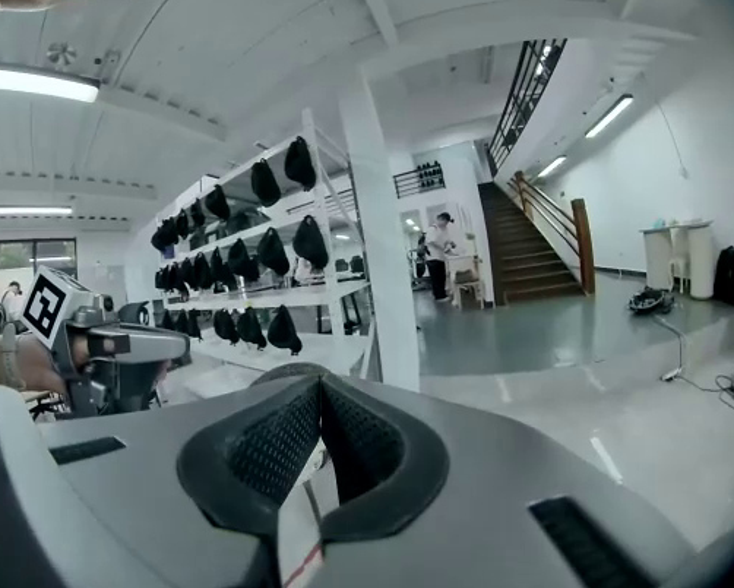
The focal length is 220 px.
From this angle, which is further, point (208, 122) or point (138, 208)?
point (138, 208)

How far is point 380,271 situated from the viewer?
56.24 inches

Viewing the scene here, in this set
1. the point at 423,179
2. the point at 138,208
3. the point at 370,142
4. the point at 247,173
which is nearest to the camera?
the point at 247,173

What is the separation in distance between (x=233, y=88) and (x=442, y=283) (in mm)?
4034

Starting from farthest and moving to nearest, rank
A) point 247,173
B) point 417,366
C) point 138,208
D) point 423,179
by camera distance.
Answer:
point 423,179 → point 138,208 → point 417,366 → point 247,173

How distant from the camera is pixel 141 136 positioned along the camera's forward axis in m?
1.228

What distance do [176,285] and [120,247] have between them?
3.548 meters

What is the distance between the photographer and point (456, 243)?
144.16 inches

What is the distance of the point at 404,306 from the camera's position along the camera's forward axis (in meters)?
1.481

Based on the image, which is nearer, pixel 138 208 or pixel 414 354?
pixel 414 354

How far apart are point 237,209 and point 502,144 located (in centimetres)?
636.4

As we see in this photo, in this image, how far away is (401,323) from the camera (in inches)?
58.71

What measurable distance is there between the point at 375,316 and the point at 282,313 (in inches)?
24.84

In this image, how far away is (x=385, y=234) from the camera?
140.6cm

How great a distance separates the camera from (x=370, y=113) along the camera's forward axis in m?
1.281

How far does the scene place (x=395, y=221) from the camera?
1.406 meters

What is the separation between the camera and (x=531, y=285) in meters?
2.993

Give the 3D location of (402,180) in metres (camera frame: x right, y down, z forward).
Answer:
(1.336, -3.846, 7.088)

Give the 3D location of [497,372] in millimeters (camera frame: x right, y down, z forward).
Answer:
(918, 552, 1470)

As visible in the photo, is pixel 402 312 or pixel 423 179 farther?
pixel 423 179

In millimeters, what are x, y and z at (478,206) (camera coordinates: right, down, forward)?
(1616, -1178, 2907)

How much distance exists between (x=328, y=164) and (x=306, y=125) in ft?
1.262

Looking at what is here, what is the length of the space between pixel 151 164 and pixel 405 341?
360.0cm
